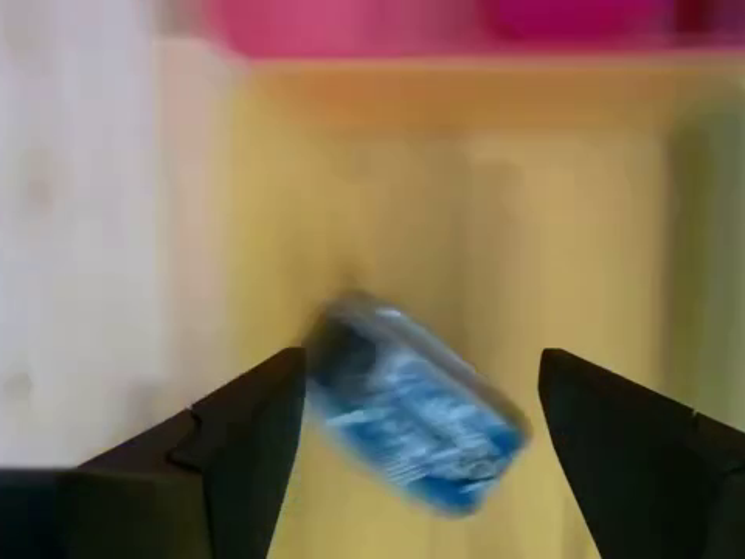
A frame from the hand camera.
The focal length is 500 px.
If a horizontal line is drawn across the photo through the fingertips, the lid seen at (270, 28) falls above it.
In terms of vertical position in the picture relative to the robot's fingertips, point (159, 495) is further down.
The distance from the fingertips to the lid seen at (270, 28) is 168 mm.
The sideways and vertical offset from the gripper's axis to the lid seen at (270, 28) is 56 mm to the left and 82 mm up.
